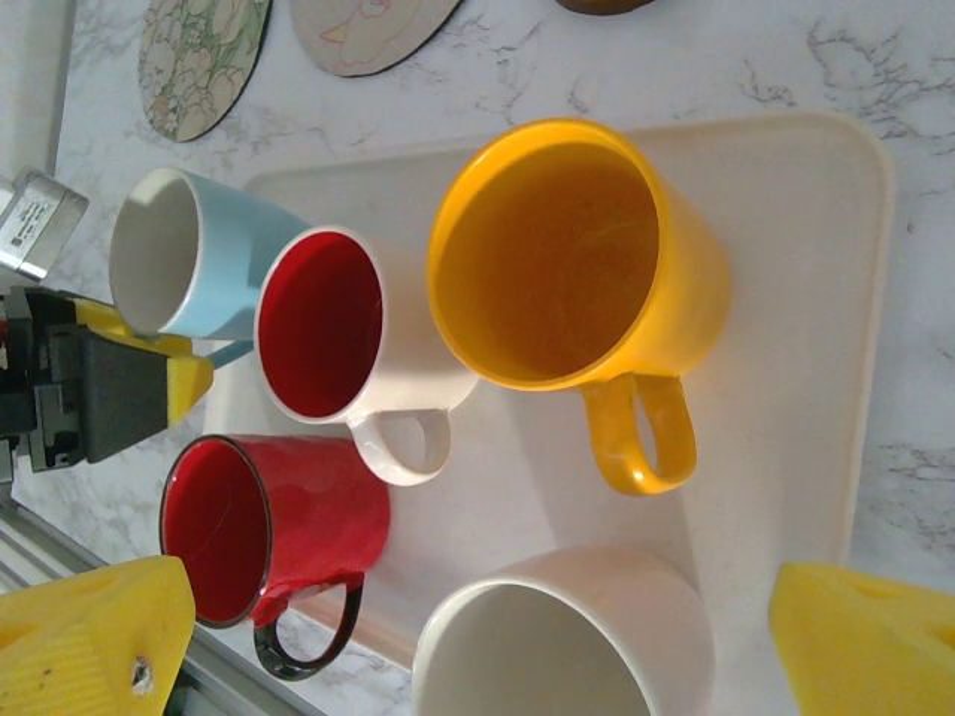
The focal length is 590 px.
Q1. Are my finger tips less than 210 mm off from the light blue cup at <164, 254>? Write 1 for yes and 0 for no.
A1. 0

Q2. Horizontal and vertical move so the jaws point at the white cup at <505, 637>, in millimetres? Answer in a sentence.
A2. The move is 8 mm to the right and 99 mm down.

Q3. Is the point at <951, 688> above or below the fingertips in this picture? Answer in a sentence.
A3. The point at <951, 688> appears below the fingertips in the picture.

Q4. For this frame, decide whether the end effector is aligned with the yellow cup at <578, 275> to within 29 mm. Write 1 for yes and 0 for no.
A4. 0

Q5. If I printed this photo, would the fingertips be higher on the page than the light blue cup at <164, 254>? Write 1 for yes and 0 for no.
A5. 0.

